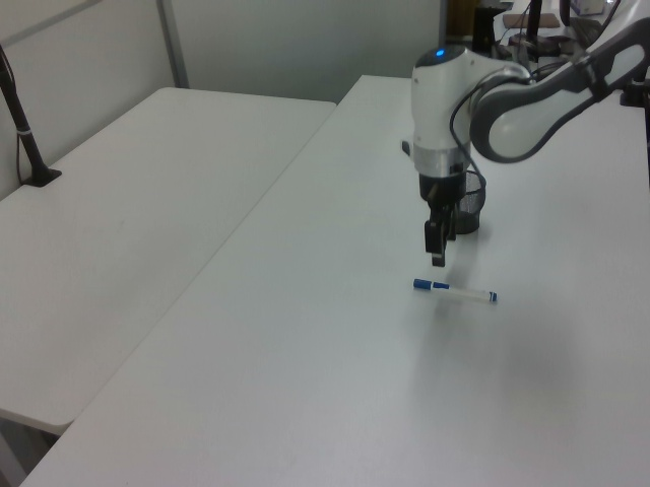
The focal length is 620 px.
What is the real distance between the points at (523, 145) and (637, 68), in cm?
16.2
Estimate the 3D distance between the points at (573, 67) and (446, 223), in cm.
32.3
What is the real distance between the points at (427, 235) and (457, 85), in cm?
24.2
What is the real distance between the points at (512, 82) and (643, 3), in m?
0.17
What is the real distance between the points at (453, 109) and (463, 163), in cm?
9.6
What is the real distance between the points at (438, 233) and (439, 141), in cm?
14.9
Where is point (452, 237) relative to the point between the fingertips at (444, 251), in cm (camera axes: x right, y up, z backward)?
1.9, 2.3, -2.5
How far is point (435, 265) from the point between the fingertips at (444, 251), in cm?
5.1
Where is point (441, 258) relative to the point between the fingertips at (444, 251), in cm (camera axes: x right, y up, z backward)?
-1.5, -1.1, 4.9
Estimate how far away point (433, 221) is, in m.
0.97
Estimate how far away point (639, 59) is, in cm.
76.1
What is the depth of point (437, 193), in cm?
96.8
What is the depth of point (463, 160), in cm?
93.6
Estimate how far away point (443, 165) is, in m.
0.93
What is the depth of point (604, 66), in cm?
76.3
